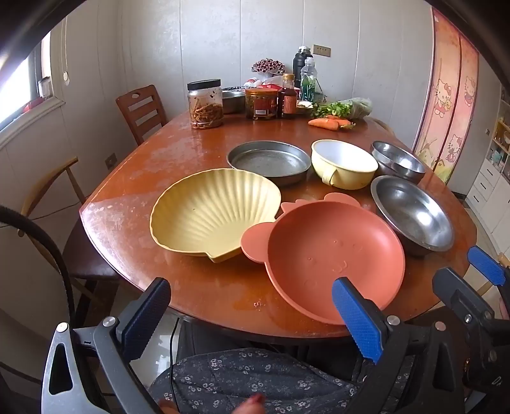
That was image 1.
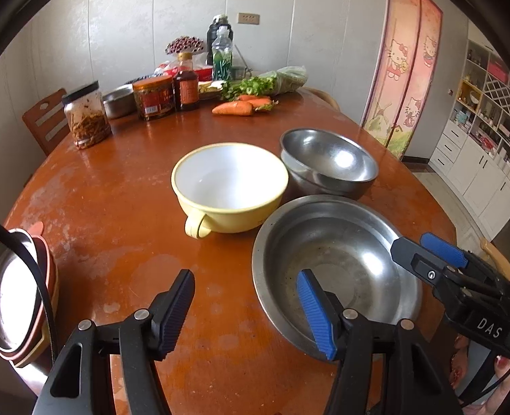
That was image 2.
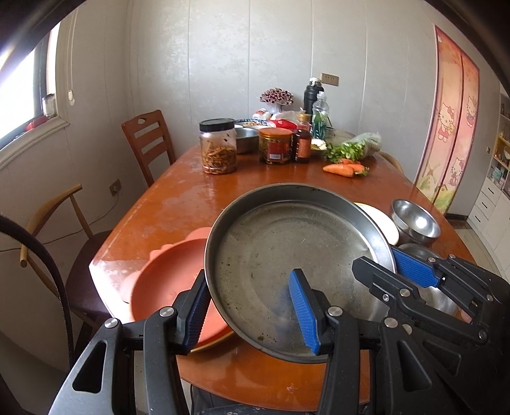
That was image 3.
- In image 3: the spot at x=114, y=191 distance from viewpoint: 105.9 cm.
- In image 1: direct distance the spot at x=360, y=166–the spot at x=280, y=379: 35.7 cm.
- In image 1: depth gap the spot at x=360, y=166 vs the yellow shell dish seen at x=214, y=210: 5.5 cm.
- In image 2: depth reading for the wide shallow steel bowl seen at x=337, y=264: 18.4 cm.
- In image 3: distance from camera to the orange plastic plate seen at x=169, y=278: 23.1 cm.
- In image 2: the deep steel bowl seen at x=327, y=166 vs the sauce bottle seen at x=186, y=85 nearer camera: The deep steel bowl.
